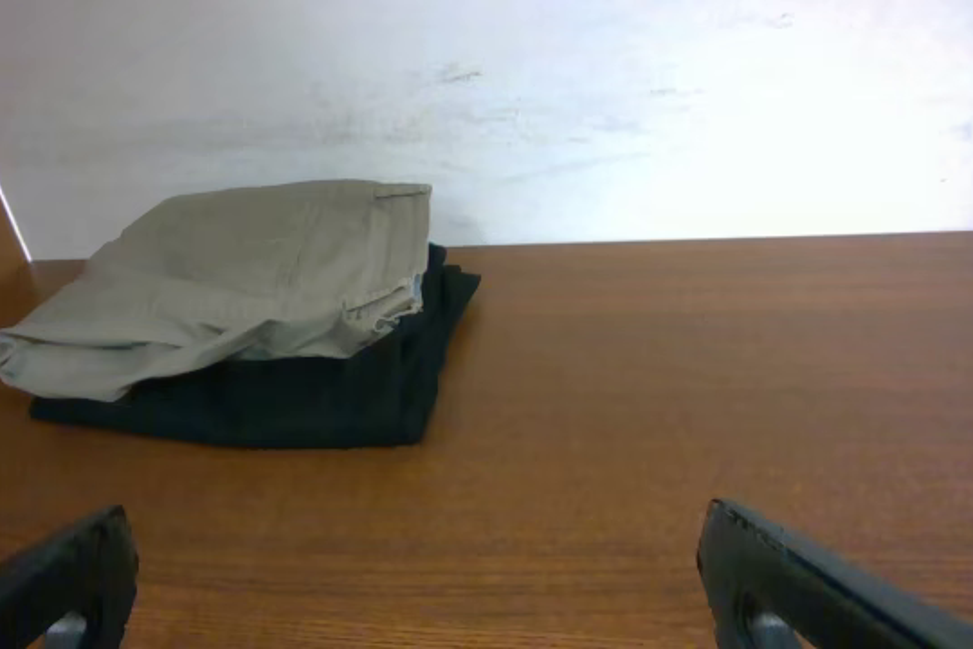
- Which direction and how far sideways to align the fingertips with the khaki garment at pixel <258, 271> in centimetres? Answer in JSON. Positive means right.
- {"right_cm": -12.5}
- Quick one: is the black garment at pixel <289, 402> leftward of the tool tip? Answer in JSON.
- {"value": true}
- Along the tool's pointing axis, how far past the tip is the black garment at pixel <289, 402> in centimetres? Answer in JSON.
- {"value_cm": 23.5}
